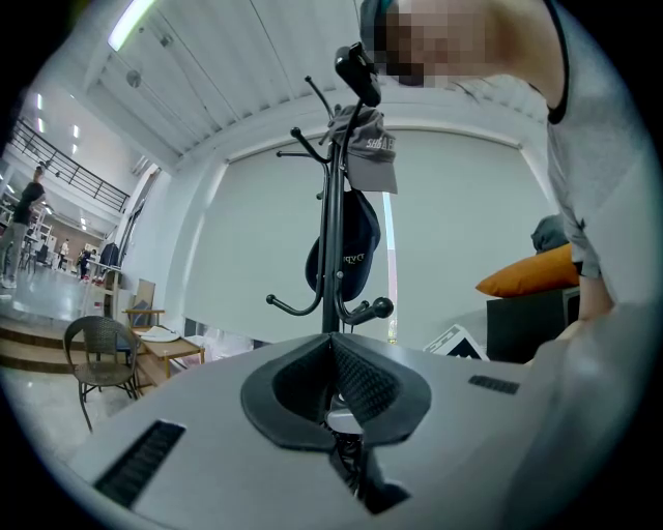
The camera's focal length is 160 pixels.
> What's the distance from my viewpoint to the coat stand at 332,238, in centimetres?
28.8 cm
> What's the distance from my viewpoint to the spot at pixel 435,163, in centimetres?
97.7 cm
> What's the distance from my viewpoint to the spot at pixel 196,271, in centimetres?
122.3 cm
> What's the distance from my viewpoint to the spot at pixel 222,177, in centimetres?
153.6 cm
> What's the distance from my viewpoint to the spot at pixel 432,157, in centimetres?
99.3 cm
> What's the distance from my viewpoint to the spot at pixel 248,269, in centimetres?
108.8 cm
